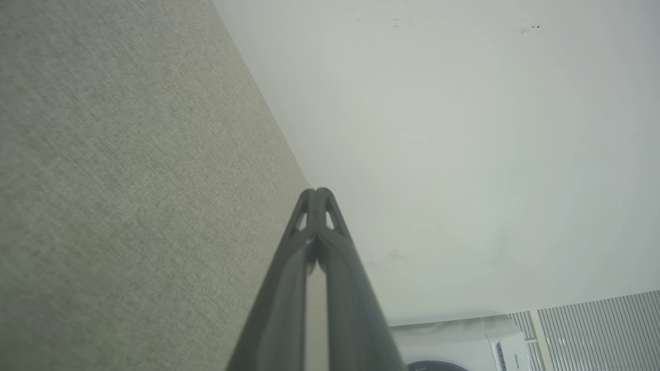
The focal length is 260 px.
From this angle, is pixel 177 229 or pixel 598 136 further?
pixel 598 136

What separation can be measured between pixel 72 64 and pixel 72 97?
0.071ft

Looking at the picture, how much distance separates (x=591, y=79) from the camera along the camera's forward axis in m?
0.55

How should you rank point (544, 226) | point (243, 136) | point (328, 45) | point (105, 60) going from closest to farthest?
point (105, 60)
point (243, 136)
point (328, 45)
point (544, 226)

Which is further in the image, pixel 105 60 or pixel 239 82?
pixel 239 82

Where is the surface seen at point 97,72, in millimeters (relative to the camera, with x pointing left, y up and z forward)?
(144, 70, 148)

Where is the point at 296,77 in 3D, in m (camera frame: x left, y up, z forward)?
(0.076, 0.245, 0.569)

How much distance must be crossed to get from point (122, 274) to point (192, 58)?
20.4 centimetres

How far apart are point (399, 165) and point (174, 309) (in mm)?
615

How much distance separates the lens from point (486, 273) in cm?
92.5

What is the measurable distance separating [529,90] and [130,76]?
2.417ft

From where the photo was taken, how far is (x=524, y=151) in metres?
0.66

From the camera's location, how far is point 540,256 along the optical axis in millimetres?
842

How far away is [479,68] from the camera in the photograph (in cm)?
54.6

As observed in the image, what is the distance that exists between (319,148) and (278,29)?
28.5 cm

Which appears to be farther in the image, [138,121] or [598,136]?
[598,136]

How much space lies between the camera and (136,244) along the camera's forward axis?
150 mm

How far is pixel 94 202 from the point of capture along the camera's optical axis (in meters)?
0.13

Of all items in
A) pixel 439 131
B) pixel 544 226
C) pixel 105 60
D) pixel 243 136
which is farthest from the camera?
pixel 544 226

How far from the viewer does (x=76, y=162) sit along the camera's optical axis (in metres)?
0.13

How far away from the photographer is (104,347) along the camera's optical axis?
4.89 inches

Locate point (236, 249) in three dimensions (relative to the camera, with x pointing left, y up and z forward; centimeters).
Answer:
(8.4, -5.7, 23.0)

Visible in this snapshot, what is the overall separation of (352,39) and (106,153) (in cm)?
50.7
